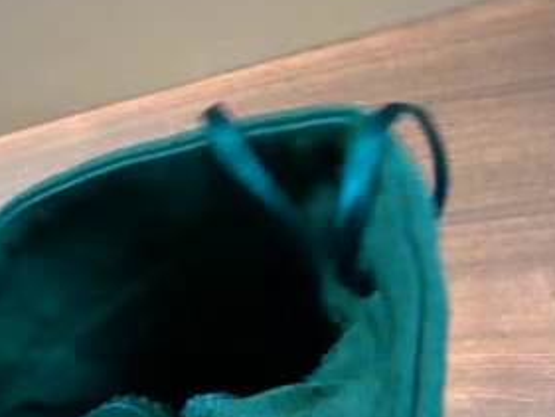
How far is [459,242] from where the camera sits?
558mm

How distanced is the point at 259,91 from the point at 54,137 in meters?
0.27

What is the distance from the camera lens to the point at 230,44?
2.252ft

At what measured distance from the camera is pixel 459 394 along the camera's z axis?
50.2 centimetres

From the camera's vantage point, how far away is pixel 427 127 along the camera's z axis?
596 mm

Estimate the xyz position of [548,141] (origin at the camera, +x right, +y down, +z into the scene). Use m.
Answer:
(0.228, -0.057, 0.578)

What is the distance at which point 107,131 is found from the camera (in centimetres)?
73.5

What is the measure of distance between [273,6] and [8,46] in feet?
0.94

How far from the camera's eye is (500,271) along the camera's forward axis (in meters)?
0.54

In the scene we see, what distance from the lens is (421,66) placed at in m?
0.65

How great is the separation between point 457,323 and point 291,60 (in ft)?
1.09

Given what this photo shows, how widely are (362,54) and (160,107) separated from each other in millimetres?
231

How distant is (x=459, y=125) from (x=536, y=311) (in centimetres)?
18.3

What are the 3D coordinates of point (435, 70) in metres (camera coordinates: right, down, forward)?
(0.150, -0.134, 0.644)

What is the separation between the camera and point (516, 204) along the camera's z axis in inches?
22.02

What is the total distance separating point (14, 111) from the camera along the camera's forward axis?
75.2 centimetres

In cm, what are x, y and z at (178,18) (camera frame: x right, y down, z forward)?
(-10.2, -19.4, 64.7)
